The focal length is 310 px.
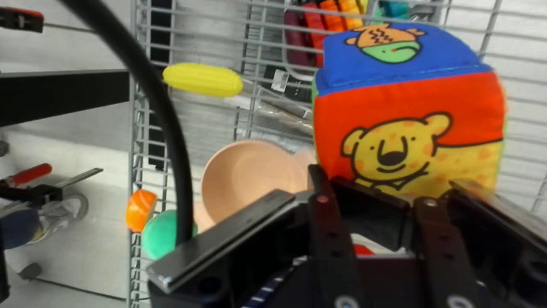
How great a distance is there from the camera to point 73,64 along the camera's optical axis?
3.681 feet

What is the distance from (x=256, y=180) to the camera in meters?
0.365

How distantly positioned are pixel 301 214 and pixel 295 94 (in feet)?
2.402

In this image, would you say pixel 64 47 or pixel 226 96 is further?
pixel 64 47

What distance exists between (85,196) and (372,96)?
1450 mm

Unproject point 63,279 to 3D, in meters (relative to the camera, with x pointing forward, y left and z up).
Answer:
(1.476, 0.988, -0.585)

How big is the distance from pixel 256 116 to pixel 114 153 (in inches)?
24.56

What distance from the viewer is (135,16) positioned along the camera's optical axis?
36.0 centimetres

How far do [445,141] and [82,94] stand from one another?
72.1cm

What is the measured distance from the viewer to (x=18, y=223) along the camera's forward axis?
1.074 metres

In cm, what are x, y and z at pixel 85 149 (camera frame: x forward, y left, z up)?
(124.1, 74.5, 2.4)

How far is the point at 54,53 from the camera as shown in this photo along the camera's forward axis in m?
1.118

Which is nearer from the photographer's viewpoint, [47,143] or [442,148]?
[442,148]

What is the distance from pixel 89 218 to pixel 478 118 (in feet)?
4.993

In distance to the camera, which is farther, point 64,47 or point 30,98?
point 64,47

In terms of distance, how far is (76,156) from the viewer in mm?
1258

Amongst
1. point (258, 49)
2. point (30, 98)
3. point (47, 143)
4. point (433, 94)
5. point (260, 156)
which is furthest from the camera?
point (47, 143)

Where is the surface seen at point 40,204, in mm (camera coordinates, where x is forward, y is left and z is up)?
(482, 359, -76)

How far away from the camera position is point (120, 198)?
4.232ft

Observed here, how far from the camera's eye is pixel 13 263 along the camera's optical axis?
1.468m

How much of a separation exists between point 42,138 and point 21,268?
686 mm

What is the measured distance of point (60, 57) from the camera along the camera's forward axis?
1.120m

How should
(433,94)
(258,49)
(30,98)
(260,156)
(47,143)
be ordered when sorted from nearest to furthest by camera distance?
(433,94) < (260,156) < (30,98) < (258,49) < (47,143)
